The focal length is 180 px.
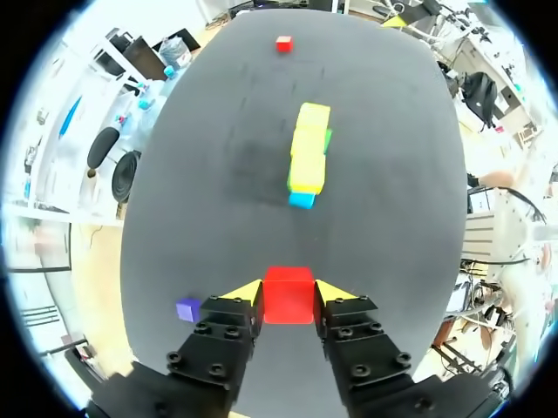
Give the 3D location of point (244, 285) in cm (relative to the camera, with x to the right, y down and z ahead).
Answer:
(-6.3, 10.6, 24.9)

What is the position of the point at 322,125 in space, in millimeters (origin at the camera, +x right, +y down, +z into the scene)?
(36, -91, 174)

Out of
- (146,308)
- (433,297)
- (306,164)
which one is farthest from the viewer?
(146,308)

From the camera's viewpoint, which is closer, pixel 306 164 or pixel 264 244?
pixel 306 164

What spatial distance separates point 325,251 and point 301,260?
0.119ft

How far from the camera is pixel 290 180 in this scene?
172 millimetres

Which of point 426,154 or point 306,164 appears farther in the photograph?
point 426,154

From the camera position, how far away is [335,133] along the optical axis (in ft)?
0.86

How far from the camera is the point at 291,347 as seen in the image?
0.23m

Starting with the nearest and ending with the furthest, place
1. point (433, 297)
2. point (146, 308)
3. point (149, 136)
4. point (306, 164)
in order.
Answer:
point (306, 164) → point (433, 297) → point (146, 308) → point (149, 136)

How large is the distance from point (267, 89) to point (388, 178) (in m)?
0.26

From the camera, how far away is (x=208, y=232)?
0.26 meters

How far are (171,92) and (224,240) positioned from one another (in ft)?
1.26

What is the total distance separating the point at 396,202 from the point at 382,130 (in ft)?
0.41

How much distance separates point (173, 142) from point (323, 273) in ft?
1.15

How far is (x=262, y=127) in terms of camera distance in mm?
273

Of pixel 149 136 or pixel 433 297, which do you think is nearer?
pixel 433 297

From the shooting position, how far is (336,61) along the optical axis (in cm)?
28.3

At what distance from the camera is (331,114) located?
10.52 inches

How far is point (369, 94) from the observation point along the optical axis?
268 millimetres

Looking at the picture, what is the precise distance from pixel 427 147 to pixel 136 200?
57.2 cm

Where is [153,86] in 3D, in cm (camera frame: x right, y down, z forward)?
(-89.8, -84.9, 75.6)

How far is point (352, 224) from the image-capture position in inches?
9.73
